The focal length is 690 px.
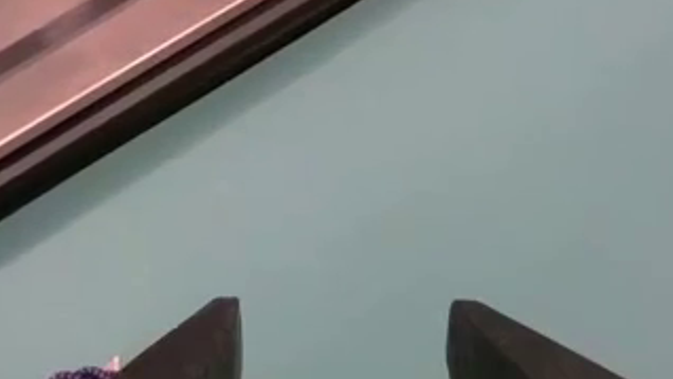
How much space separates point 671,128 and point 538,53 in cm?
5.9

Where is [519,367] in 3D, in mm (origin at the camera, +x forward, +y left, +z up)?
(82, -21, -21)

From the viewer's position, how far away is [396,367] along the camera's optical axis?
0.741 feet

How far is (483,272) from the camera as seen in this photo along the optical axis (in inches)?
9.47

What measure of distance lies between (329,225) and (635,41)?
147mm

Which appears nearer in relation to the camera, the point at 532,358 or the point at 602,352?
the point at 532,358

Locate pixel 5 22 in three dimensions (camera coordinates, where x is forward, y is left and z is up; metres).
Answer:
(1.557, 0.779, 0.392)

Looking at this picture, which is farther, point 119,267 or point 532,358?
point 119,267

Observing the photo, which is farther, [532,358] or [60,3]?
[60,3]

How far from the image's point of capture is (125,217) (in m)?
0.266

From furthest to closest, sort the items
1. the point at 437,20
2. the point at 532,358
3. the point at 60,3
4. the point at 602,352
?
the point at 60,3 > the point at 437,20 > the point at 602,352 > the point at 532,358

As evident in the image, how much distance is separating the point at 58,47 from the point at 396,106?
140.1cm

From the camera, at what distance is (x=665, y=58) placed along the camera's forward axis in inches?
11.09

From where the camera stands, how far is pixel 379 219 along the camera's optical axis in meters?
0.256

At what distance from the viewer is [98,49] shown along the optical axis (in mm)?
1475

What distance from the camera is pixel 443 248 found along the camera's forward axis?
0.247 meters

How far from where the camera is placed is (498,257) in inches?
9.59

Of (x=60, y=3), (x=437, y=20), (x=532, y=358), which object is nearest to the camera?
(x=532, y=358)

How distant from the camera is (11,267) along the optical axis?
258mm

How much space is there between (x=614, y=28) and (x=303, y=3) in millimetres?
130

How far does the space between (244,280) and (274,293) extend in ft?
0.041

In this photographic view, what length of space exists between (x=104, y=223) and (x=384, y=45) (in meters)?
0.140

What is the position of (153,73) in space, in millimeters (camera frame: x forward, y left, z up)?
(288, 78, 49)
